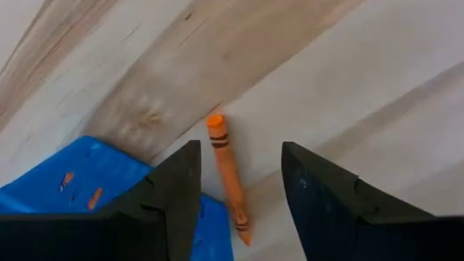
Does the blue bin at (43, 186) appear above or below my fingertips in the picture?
below
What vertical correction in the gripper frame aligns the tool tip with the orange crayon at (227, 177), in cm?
down 3.2
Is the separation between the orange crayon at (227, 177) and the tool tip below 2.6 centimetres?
no
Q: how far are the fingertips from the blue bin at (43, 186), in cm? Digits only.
8.1
